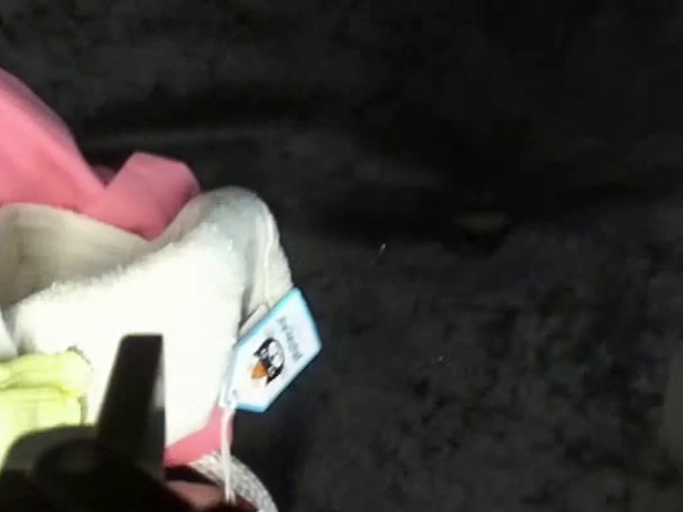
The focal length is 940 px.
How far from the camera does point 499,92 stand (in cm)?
35.5

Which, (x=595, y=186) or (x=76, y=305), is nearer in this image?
(x=76, y=305)

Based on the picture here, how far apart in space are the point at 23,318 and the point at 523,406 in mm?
215

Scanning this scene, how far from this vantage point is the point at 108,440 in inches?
4.66

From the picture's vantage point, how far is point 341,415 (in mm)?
400

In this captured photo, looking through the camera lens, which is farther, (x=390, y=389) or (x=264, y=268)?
(x=390, y=389)

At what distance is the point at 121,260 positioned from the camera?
326 mm

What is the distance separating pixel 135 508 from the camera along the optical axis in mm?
102

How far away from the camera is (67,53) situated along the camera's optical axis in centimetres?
33.7

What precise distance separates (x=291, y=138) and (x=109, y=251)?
0.081m

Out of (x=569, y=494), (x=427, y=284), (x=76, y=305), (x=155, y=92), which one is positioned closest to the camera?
(x=76, y=305)

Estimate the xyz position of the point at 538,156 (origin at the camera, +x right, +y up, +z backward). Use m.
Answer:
(0.074, 0.038, -0.365)

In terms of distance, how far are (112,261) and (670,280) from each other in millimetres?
219

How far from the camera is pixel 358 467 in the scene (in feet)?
1.344

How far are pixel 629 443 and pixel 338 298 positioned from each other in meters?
0.140

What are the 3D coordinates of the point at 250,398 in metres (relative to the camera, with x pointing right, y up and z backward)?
(-0.036, -0.056, -0.366)

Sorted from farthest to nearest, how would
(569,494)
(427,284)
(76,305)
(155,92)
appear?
(569,494) > (427,284) > (155,92) > (76,305)

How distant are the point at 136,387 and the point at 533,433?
302 millimetres

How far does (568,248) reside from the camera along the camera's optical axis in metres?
0.380

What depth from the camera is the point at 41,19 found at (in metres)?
0.332

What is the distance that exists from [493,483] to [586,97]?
0.554 feet

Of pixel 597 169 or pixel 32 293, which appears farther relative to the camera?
pixel 597 169

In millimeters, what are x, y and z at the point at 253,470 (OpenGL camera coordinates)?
(-39, -92, -404)
